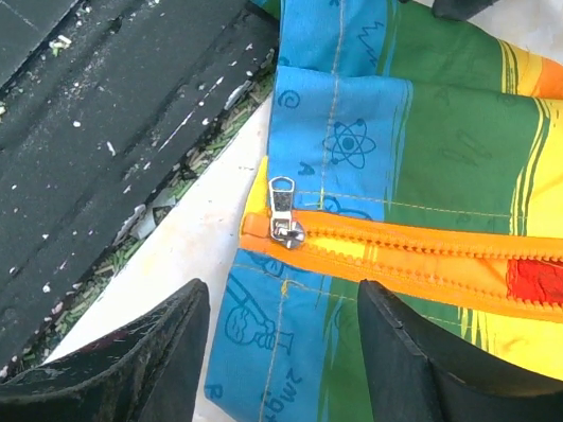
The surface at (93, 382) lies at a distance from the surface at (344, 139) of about 11.8 cm.
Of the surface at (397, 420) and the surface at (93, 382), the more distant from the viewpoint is the surface at (397, 420).
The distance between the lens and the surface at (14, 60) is 15.5 cm.
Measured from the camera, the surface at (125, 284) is 17.4 cm away.
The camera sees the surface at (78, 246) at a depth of 16.8 cm.
